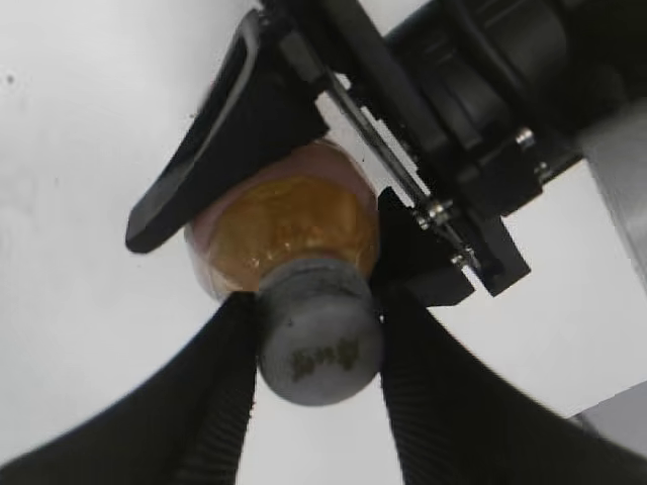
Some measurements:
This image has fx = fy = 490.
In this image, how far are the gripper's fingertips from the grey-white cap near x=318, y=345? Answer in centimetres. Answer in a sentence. The grey-white cap near x=318, y=345 sits 1.8 centimetres from the gripper's fingertips.
